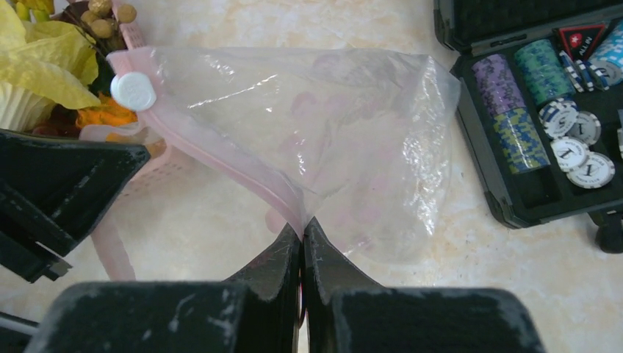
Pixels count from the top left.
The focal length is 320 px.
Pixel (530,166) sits 33.1 centimetres from the camera.
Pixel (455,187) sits 39.6 centimetres from the camera.
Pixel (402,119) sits 40.2 centimetres from the camera.
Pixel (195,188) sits 42.1 centimetres from the camera.
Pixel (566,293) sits 36.2 centimetres from the camera.
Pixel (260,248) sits 39.9 centimetres from the camera.
